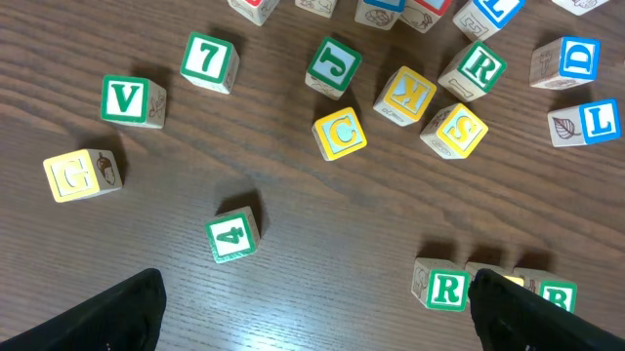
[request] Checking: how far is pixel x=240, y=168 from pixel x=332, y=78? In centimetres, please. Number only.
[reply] 9.7
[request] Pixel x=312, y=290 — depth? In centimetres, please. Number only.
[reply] 25.5
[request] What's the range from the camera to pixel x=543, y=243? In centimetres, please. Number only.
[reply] 26.8
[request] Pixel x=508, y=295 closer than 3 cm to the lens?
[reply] no
